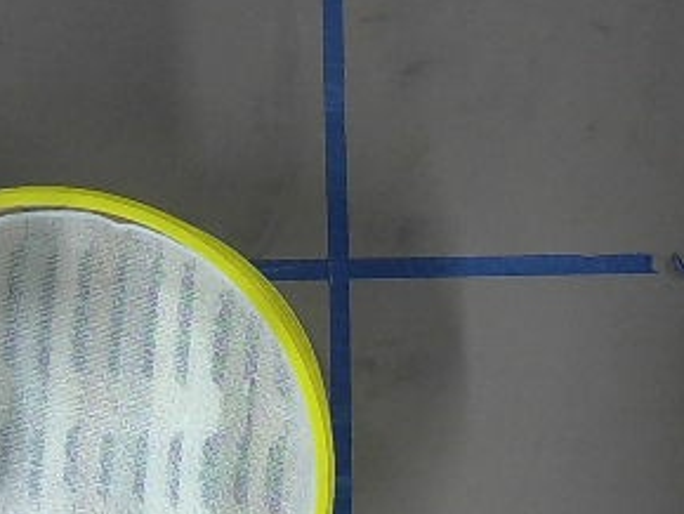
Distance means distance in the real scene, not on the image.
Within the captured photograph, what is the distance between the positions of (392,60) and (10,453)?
253mm

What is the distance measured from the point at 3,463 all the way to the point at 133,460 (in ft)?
0.171

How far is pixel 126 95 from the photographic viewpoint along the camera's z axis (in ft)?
1.739

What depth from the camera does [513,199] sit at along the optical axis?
532 mm

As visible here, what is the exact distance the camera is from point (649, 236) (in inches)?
20.95

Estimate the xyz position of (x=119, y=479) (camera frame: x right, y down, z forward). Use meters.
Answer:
(-0.091, 0.091, 0.439)

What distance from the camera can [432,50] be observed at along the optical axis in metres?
0.533

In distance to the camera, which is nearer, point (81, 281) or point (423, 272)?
point (81, 281)

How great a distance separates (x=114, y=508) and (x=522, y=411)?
0.204 metres

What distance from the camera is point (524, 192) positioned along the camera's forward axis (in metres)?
0.532

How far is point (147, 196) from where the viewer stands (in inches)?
20.83

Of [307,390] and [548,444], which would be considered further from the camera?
[548,444]

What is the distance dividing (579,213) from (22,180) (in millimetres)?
268

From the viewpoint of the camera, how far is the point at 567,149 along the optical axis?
20.97 inches

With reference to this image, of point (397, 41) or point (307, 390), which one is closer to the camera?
point (307, 390)

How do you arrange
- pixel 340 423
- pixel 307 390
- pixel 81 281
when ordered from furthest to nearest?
pixel 340 423 → pixel 81 281 → pixel 307 390

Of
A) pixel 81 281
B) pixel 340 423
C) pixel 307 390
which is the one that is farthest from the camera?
pixel 340 423

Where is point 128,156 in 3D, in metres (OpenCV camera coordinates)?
(-0.102, -0.048, 0.529)

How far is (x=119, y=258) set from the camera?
0.441 m

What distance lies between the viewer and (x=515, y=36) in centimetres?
53.4

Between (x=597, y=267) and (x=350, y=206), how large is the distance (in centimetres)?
12.5

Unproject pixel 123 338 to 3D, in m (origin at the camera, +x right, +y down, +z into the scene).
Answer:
(-0.088, 0.033, 0.441)

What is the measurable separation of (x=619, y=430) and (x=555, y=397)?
0.036 meters
